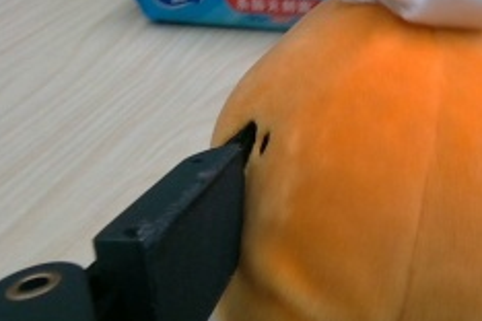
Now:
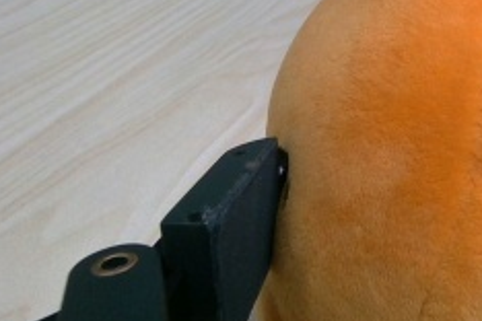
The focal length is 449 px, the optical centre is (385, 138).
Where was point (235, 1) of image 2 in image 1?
[168, 87]
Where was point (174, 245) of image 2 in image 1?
on the gripper
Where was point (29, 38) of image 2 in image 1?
out of view
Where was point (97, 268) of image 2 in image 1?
on the gripper
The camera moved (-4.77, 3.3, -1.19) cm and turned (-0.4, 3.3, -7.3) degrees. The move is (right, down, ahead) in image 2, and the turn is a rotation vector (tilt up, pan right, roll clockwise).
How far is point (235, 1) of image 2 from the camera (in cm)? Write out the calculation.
Same point in image 1: (168, 87)
Lens distortion: small
With the camera's turn undone = (168, 87) rotated by (0.4, -3.3, 7.3) degrees = (144, 53)
Disparity in x = 144 − 235 = -91 px
Pixels from centre = 144 − 385 = -241 px
Depth = (focal length × move right − pixels from centre × move ahead) ÷ disparity = (449 × (-4.77) − (-241) × (-1.19)) ÷ (-91) = (-2141.73 − 286.79) ÷ (-91) = -2428.52 ÷ (-91) = 26.7 cm
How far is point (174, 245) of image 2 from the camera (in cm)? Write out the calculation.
Same point in image 1: it moves with the camera, so can't triangulate
Depth by eye ≈ 6.4 cm
